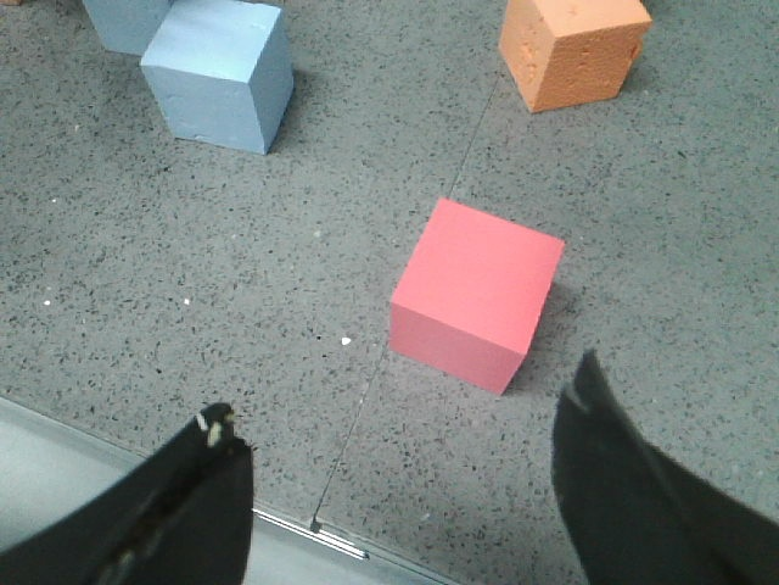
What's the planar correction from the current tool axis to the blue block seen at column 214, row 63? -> 9.6 cm to the left, then 6.5 cm up
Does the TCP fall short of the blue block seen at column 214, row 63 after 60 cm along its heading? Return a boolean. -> False
